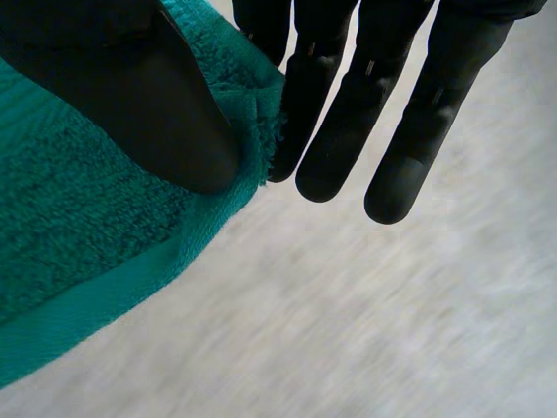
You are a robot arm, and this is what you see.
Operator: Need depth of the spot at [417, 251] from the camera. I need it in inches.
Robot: The depth of the spot at [417, 251] is 27.2 inches.
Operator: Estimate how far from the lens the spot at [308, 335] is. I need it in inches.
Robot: The spot at [308, 335] is at a depth of 23.1 inches.
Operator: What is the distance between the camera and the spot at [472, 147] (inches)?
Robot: Looking through the camera, the spot at [472, 147] is about 31.3 inches away.
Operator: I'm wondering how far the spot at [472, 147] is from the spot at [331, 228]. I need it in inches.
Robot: The direct distance between the spot at [331, 228] and the spot at [472, 147] works out to 15.0 inches.
